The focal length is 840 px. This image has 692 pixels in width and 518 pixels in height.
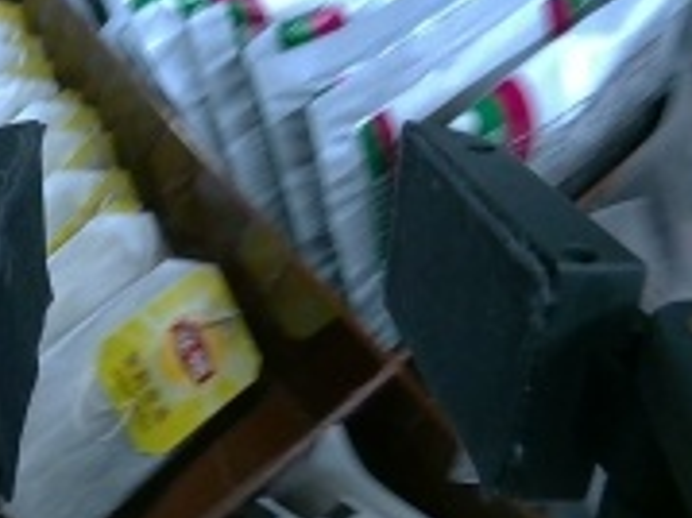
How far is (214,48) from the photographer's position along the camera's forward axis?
0.157 m

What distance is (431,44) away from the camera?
160 mm

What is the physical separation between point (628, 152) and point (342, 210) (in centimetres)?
7.0

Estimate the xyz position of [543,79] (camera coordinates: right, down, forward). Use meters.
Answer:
(0.033, -0.031, 0.154)

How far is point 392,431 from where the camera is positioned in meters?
0.143

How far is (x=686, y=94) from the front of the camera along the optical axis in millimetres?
172

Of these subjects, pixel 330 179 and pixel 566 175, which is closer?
pixel 330 179

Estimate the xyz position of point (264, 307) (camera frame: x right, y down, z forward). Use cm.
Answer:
(-1.6, 0.9, 16.3)

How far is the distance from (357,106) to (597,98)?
0.044 metres

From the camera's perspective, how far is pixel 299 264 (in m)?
0.147

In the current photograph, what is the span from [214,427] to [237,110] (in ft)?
0.218

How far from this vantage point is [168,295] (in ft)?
0.521

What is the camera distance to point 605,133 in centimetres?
17.8

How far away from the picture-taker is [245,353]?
0.170 meters

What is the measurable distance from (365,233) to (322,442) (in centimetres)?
5.0

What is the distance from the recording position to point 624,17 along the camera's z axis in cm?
16.4

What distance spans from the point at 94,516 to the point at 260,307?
5.0 cm

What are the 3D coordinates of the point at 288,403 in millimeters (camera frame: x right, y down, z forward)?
(-13, 30, 178)

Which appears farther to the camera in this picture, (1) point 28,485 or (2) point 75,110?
(2) point 75,110

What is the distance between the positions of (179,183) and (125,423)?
1.86 inches
